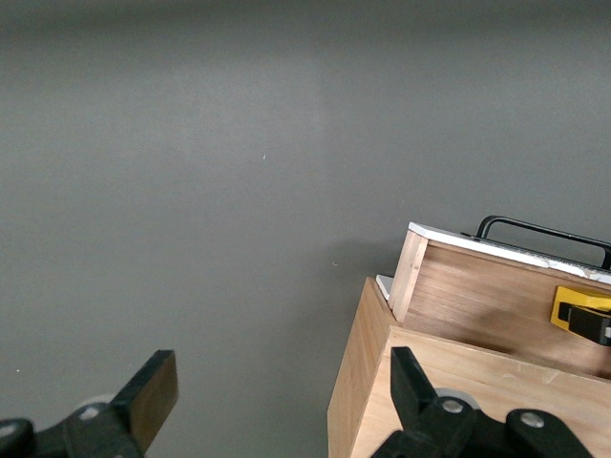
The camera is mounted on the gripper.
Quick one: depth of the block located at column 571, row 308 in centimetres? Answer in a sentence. It's roughly 44.3 cm from the lens.
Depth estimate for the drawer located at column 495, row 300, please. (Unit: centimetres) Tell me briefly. Roughly 47.9 cm from the viewpoint.
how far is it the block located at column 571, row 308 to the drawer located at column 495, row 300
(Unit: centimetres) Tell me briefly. Straight line: 8.2 cm.
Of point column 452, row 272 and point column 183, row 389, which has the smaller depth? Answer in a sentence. Point column 452, row 272 is in front.
